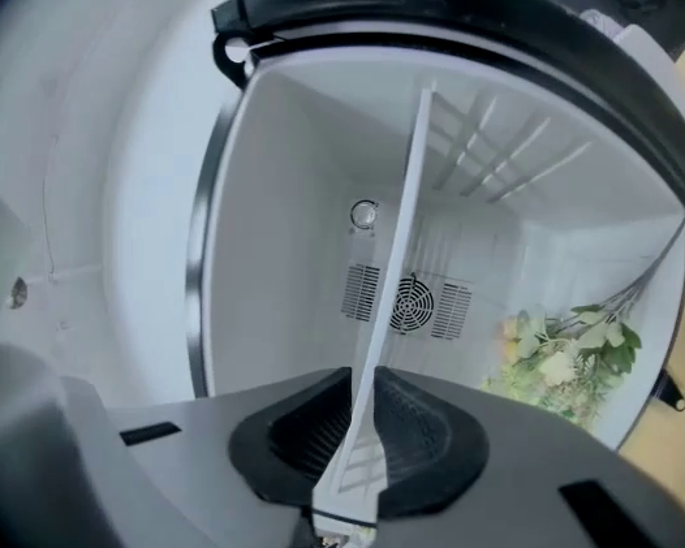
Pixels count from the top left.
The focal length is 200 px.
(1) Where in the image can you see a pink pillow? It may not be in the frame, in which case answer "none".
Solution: none
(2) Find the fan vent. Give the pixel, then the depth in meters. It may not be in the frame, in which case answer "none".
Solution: (409, 302), 0.288 meters
